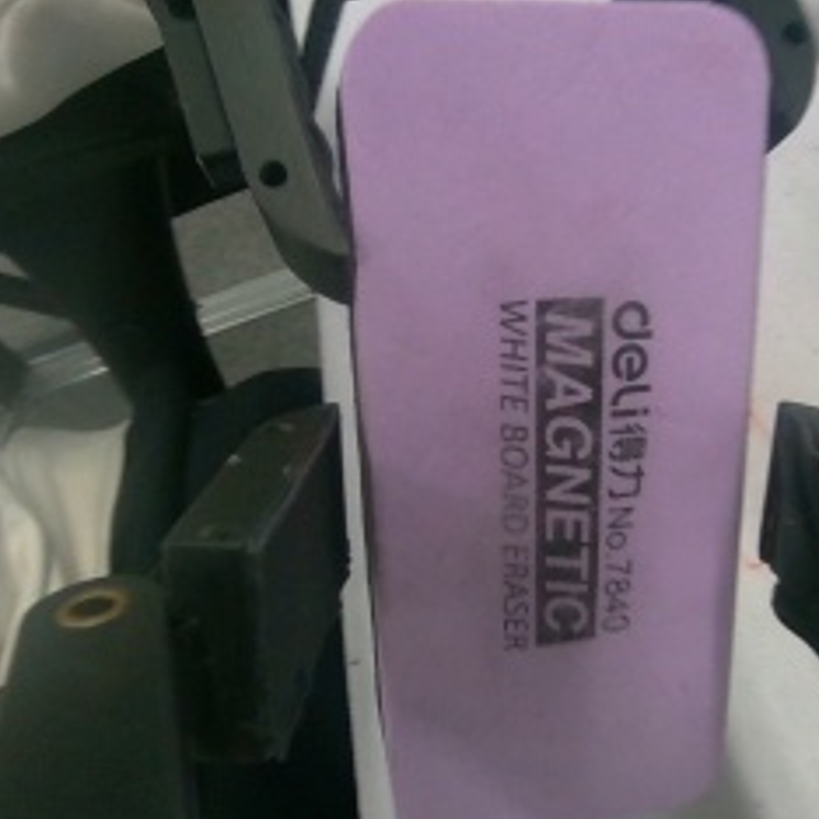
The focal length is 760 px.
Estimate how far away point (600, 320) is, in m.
0.086
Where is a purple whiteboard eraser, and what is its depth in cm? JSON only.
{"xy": [554, 124], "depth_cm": 8.0}
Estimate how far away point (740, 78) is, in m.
0.081
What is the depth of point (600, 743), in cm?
9.6
